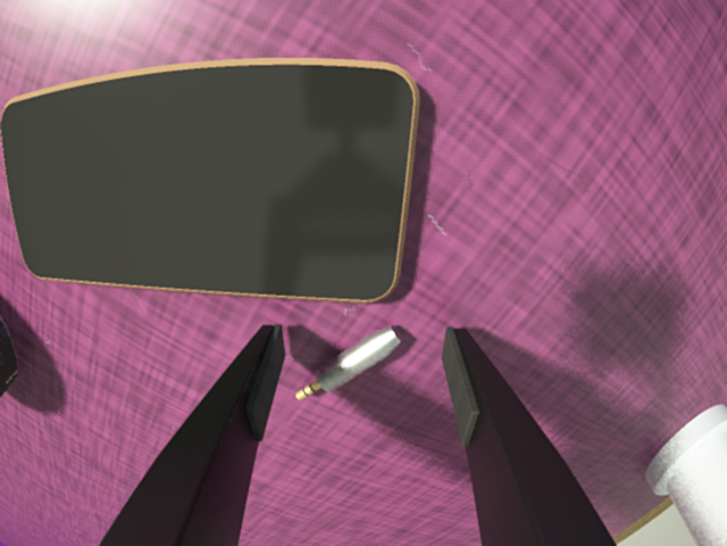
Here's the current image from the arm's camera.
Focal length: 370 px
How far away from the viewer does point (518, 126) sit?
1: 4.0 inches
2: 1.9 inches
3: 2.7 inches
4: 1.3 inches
1
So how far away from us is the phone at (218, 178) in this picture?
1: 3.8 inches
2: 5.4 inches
1
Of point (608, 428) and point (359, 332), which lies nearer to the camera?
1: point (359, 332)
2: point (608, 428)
1
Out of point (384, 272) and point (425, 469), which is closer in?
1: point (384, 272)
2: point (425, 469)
1
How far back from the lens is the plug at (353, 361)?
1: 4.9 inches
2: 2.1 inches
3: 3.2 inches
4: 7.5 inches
1
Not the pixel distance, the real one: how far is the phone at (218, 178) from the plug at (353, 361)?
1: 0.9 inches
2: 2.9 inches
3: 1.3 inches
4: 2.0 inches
2
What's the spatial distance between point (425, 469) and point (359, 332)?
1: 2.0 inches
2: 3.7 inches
2
